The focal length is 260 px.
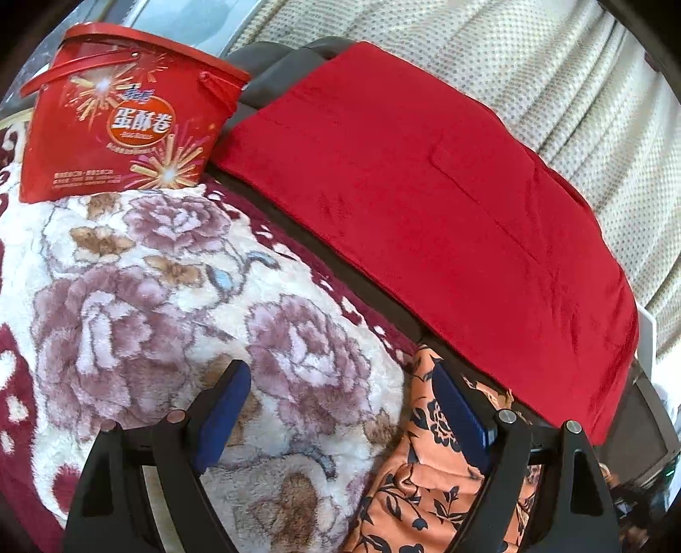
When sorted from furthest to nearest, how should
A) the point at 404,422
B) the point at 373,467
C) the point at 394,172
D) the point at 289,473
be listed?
the point at 394,172 → the point at 404,422 → the point at 373,467 → the point at 289,473

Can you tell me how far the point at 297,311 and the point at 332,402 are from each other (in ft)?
0.30

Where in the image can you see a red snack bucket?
(123, 132)

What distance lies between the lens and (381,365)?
0.29 meters

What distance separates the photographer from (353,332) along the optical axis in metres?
0.30

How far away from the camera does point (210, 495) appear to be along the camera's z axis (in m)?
0.10

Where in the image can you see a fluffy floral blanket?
[170,298]

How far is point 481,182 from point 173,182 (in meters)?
0.53

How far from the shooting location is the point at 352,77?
1.438 ft

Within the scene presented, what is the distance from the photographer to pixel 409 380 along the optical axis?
0.30 metres

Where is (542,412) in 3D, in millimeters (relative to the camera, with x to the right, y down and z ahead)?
(423, 251, 379)

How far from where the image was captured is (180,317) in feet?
0.55

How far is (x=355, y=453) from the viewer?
19.1cm

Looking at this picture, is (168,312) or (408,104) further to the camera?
(408,104)

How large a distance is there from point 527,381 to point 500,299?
17.8cm

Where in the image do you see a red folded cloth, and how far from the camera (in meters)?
(426,192), 0.420 meters

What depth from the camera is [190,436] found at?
6.1cm

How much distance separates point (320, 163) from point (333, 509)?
1.542 ft

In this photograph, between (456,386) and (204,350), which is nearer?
(456,386)

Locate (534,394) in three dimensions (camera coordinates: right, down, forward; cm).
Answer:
(38.9, 20.4, 38.5)
